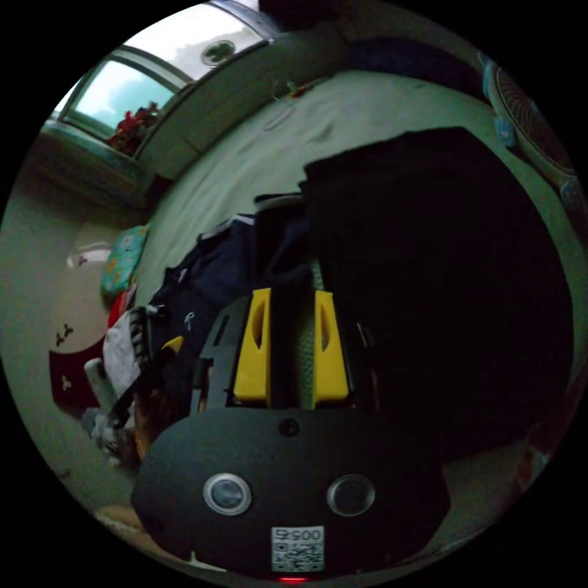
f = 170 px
### Checking: how far is pixel (347, 207) from pixel (210, 307), in centimeters?
29.0 centimeters

### What's the front-to-back distance from pixel (381, 304) to pixel (360, 218), relative to the camera, in centimeters?
2.3 centimeters

### the depth at pixel (404, 210), in centimeters?
13.9 centimeters

### Which has more distance from the camera: pixel (372, 163) or pixel (210, 307)?
pixel (210, 307)

### Checking: how far is pixel (347, 207) from my camera right now, in centimeters?
17.1 centimeters

### Give the depth of pixel (415, 201) relative to the camera. Give it in centimeters.
13.4 centimeters

